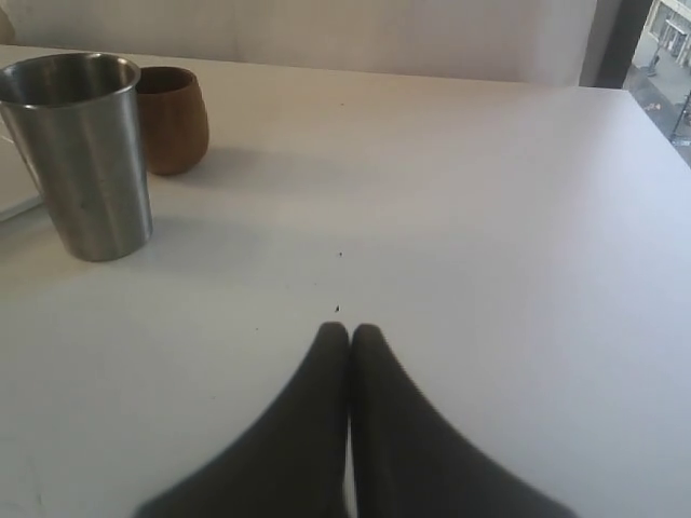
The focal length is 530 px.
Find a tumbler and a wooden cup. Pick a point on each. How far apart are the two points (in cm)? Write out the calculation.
Tumbler: pixel (84, 153), depth ≈ 31.1 cm
Wooden cup: pixel (172, 117), depth ≈ 42.2 cm
Difference in the image plane ≈ 4.9 cm
Depth difference = 42.2 - 31.1 = 11.1 cm
Distance = √(difference in the image plane² + depth difference²) = √(4.9² + 11.1²) = 12.1 cm
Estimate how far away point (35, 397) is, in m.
0.275
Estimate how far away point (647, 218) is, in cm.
43.6
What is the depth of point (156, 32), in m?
0.705
